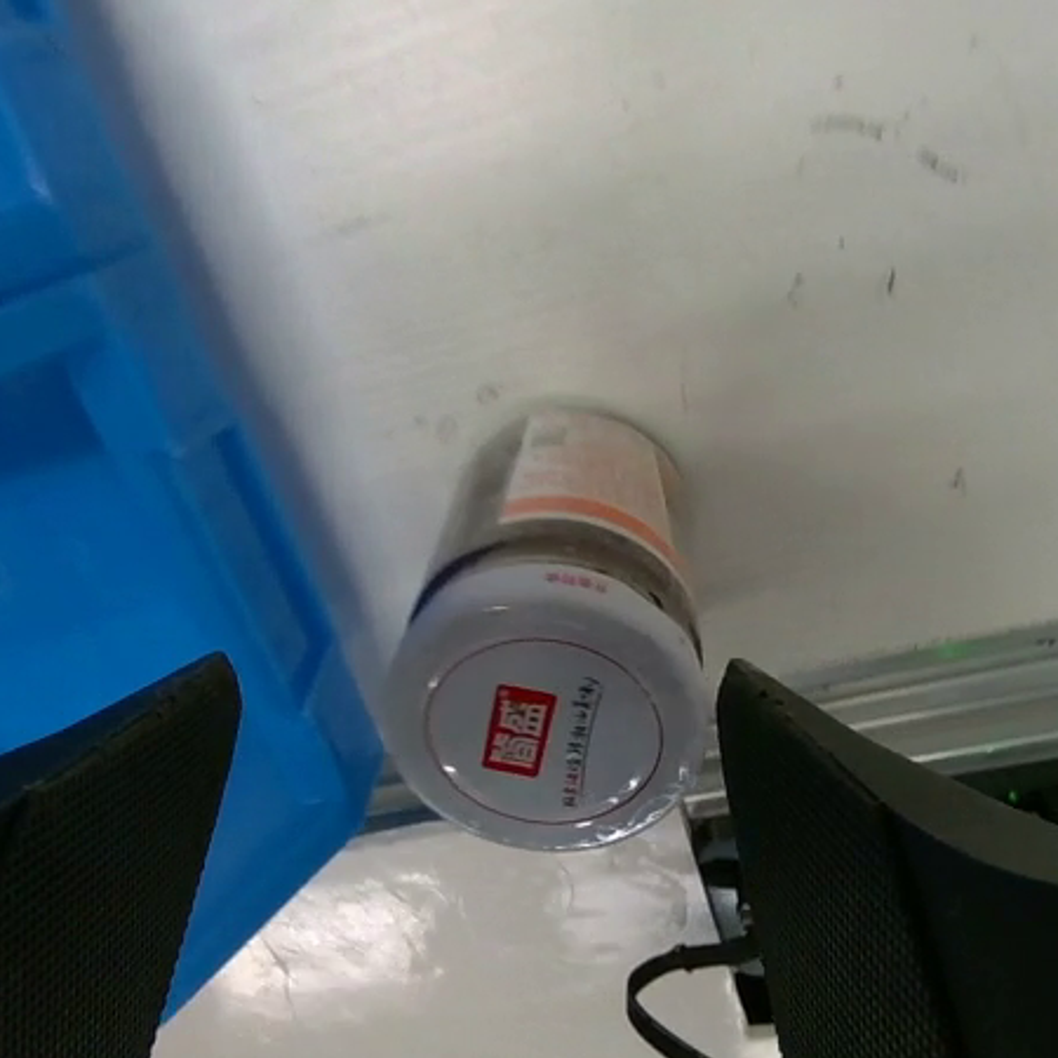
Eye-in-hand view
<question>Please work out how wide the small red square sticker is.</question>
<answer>1.0 centimetres</answer>
